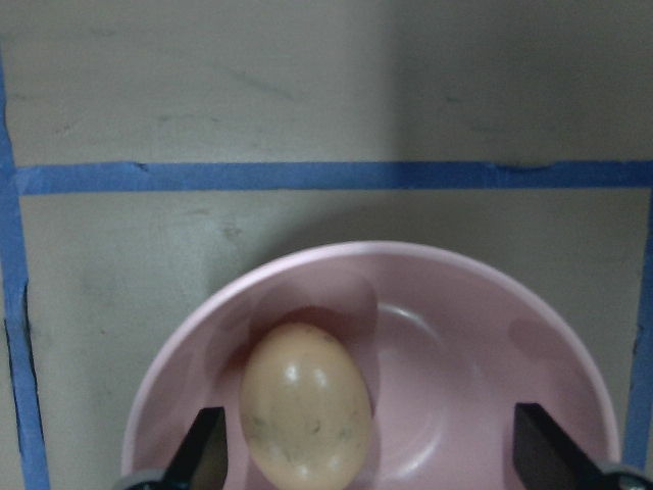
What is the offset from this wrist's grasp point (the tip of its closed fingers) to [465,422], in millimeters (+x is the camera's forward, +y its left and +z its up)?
(8, -36, -5)

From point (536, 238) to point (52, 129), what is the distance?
7.00 inches

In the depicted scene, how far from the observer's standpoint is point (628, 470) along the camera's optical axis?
103 millimetres

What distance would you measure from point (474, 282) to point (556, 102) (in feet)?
0.268

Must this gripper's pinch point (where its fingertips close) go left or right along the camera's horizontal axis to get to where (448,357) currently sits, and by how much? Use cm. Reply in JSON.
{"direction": "right", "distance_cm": 3.0}

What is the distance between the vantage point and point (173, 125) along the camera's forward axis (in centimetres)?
16.6

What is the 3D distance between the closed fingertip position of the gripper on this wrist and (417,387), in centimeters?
2.4

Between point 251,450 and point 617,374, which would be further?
point 617,374

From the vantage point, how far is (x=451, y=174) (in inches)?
6.66

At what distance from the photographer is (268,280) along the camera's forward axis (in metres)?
0.130

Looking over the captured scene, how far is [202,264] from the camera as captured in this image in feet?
0.571

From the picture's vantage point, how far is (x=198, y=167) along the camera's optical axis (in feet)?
0.552

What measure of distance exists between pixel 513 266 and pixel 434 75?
75 mm

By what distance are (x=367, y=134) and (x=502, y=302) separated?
0.074 meters

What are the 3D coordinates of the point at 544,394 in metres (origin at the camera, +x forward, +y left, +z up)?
(0.142, -0.064, -0.045)

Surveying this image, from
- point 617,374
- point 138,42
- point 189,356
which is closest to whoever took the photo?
point 189,356

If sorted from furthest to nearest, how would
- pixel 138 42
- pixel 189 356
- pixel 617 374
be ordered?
pixel 617 374 > pixel 138 42 > pixel 189 356

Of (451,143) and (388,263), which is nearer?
(388,263)

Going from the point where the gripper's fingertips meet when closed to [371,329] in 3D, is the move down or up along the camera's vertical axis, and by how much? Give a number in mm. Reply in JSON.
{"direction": "up", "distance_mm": 28}

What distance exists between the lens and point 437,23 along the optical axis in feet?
0.527

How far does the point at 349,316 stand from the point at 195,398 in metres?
0.058

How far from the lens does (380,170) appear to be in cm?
16.9

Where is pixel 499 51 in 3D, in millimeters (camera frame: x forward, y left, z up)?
(162, -58, 66)

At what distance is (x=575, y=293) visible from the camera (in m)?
0.177

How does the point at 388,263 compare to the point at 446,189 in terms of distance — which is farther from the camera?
the point at 446,189

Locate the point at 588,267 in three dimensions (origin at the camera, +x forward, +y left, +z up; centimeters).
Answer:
(17.5, -9.6, -0.9)

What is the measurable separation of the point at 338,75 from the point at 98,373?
143 mm
